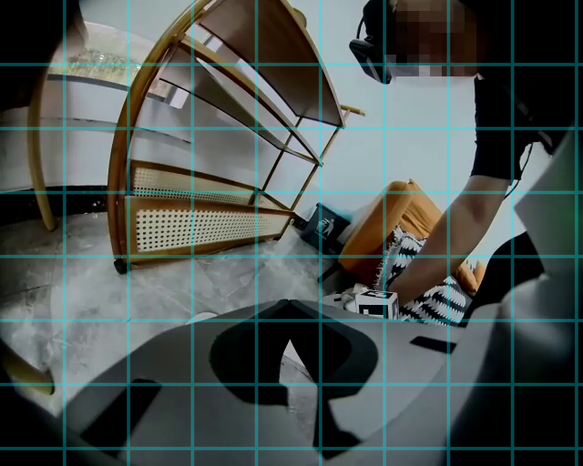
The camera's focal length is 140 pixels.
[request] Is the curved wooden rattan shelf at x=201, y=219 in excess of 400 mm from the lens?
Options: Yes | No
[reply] No
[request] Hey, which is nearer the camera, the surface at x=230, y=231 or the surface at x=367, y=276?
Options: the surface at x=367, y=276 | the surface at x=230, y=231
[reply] the surface at x=230, y=231
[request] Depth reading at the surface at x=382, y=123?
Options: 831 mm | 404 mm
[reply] 831 mm
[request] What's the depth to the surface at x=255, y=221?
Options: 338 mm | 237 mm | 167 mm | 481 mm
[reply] 481 mm
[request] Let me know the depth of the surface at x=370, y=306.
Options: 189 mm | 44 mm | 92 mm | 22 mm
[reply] 189 mm
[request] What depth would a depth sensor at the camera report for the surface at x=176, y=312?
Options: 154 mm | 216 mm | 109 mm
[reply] 216 mm
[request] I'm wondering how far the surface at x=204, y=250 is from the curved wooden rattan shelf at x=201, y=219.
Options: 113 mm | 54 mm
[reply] 113 mm
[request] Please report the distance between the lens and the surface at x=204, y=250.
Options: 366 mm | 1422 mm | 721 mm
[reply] 366 mm
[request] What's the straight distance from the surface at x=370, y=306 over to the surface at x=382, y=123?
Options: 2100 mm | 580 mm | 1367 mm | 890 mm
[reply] 1367 mm
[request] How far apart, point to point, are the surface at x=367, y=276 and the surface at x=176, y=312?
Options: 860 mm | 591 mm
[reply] 591 mm
